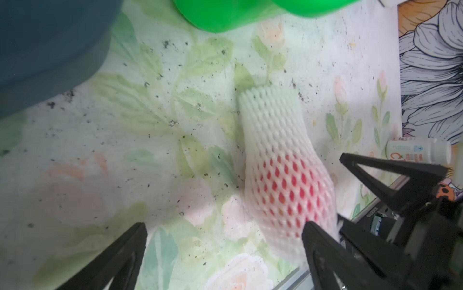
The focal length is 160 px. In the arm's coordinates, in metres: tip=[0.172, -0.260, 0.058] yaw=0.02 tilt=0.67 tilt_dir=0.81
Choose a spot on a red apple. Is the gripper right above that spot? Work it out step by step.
Red apple: at (288, 180)
Going straight down, the gripper lands at: (197, 202)
Offset right in the picture ≈ 0.062 m
Offset up in the picture ≈ 0.019 m
Picture right, in the arm's axes = (cos(yaw), sin(yaw)) = (cos(0.02), sin(0.02)) = (1.000, 0.020)
Picture up, in the arm's axes = (-sin(yaw), cos(yaw)) = (-0.020, 1.000)
Move = offset right × picture right + offset up × picture up = 0.062 × (1.000, 0.020) + 0.019 × (-0.020, 1.000) = (0.062, 0.020) m
Target = tip + move = (0.172, -0.260) + (0.062, 0.020) = (0.234, -0.240) m
Distance to move = √(0.062² + 0.020²) = 0.065 m
Lined up (within 0.02 m)? 0.065 ≥ 0.02, so no
